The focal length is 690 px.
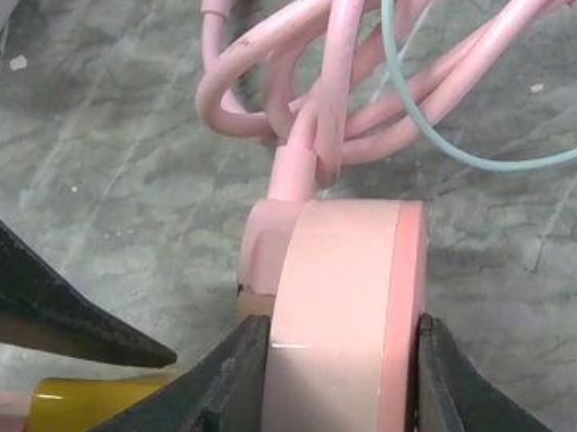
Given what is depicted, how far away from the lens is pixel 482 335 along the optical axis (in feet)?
0.718

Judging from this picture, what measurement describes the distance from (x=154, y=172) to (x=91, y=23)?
0.230 ft

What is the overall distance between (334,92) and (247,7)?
0.357 ft

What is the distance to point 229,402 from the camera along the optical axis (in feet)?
0.329

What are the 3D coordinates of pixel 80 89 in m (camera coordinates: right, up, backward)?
(-0.080, 0.049, -0.282)

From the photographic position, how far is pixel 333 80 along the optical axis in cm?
17.3

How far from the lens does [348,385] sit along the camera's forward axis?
126 millimetres

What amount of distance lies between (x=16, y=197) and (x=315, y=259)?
0.579 ft

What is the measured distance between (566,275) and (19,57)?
227 millimetres

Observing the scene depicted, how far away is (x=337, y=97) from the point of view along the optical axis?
0.578 ft

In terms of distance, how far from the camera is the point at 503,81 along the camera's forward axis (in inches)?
9.26

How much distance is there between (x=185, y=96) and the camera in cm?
26.8

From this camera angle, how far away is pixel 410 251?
13.9cm

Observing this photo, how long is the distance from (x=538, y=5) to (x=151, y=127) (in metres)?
0.153

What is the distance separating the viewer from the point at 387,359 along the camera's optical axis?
12.7 cm

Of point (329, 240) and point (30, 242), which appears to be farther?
point (30, 242)

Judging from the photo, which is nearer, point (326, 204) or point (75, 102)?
point (326, 204)

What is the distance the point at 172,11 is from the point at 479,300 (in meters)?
0.162

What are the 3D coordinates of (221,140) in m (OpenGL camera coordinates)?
(-0.024, 0.028, -0.260)

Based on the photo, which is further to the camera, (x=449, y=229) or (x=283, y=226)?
(x=449, y=229)

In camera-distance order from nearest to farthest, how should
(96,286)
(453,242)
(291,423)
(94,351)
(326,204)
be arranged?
1. (291,423)
2. (326,204)
3. (94,351)
4. (453,242)
5. (96,286)

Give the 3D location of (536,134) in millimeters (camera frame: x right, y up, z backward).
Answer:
(85, 28, -228)

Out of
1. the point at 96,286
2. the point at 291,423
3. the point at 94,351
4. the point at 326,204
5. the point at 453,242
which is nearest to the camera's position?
the point at 291,423
